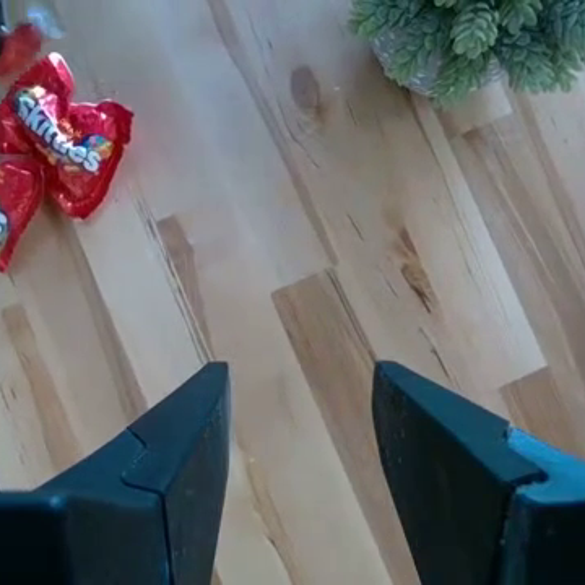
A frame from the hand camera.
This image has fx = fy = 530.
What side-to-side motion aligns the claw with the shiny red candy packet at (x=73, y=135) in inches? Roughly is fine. left 4
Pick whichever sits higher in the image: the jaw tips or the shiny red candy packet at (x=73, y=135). the shiny red candy packet at (x=73, y=135)
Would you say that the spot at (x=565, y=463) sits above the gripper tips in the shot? no
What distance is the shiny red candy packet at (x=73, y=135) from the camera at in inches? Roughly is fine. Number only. 11
